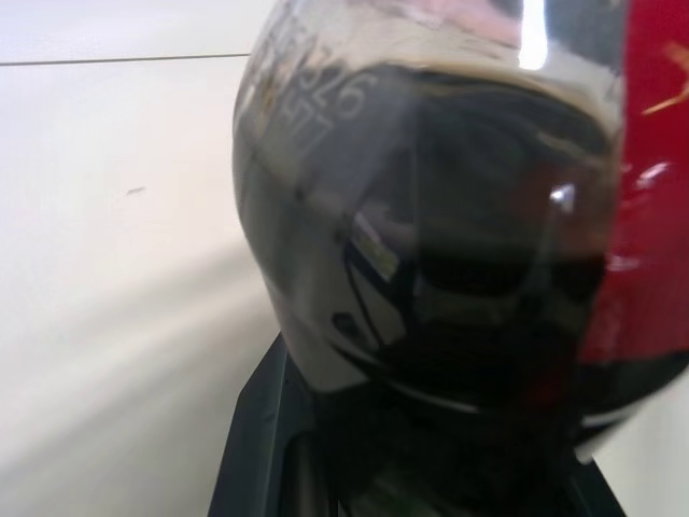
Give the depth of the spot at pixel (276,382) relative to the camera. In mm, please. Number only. 74
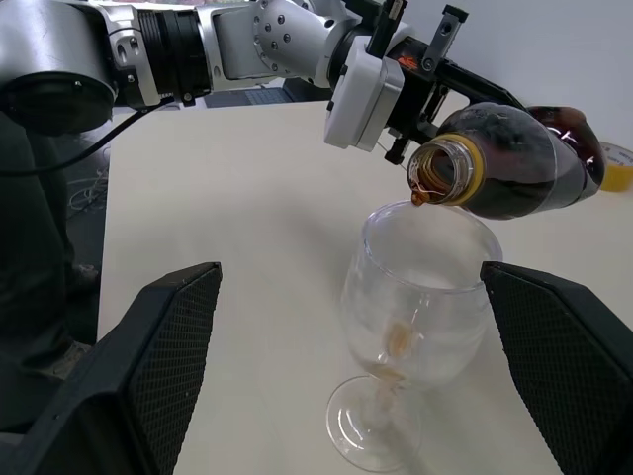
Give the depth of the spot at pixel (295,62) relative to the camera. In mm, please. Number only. 269
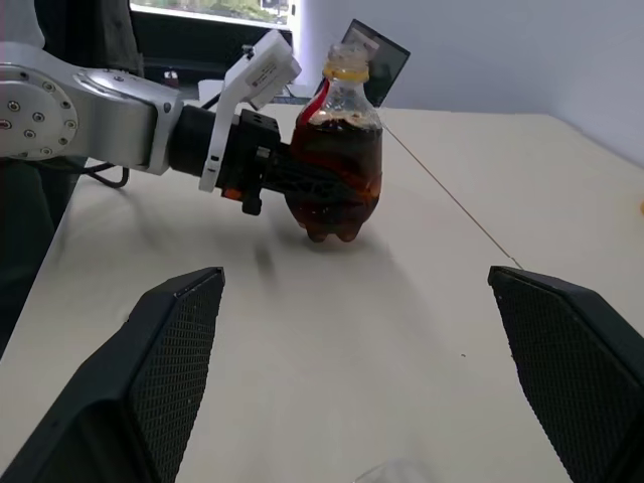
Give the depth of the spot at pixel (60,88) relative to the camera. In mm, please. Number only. 232
